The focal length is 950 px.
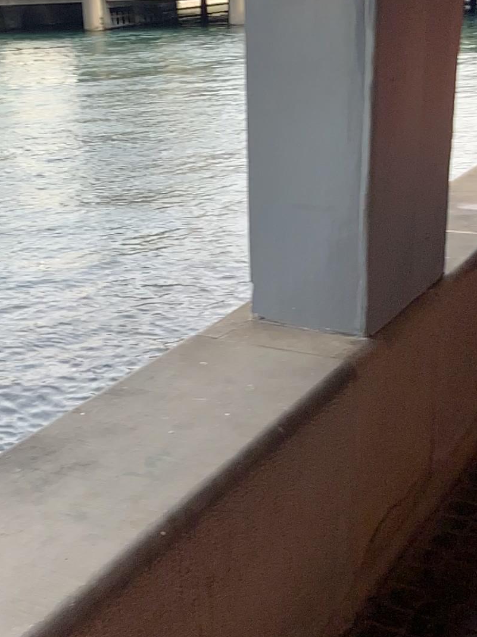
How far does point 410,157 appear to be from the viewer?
7.42ft

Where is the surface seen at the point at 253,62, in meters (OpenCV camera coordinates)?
(0.03, -0.60, 2.29)

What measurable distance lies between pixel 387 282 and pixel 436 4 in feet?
2.07

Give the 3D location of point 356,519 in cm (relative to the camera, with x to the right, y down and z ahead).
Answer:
(27, 46, 218)

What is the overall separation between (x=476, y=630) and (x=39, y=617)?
139cm

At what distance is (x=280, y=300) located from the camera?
7.83 feet

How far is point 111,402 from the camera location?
6.41 feet

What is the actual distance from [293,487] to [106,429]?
380 millimetres

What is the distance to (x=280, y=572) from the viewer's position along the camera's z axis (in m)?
1.84

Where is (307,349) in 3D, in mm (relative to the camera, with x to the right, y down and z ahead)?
(157, 71, 2194)

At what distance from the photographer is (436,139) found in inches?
91.9

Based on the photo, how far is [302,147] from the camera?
2.25 metres

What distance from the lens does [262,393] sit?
196 centimetres

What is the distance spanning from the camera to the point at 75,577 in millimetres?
1363

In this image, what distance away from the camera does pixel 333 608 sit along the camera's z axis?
84.5 inches
